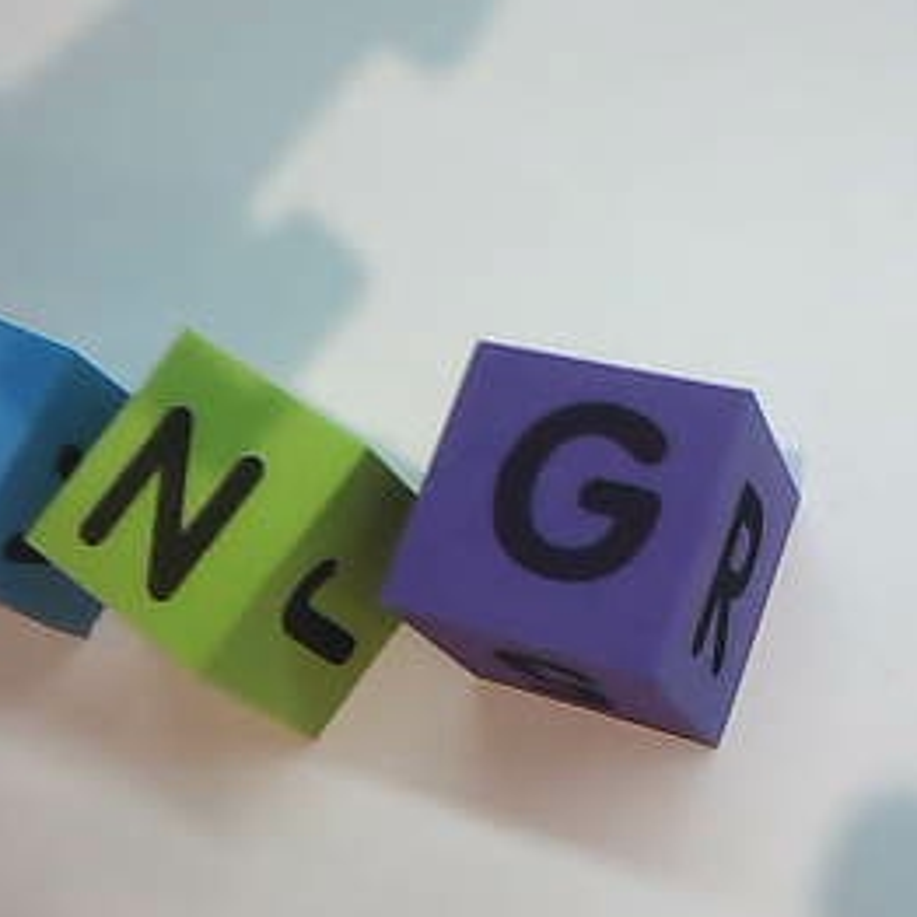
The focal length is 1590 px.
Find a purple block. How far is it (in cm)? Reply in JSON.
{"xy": [596, 537], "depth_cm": 25.6}
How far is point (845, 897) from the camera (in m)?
0.272
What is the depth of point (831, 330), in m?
0.308
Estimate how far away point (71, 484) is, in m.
0.299
